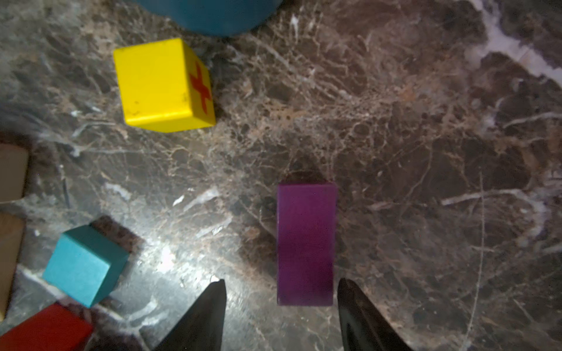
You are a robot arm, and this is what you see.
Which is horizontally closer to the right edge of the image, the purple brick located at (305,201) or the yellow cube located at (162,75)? the purple brick
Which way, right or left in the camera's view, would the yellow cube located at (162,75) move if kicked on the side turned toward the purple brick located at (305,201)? left
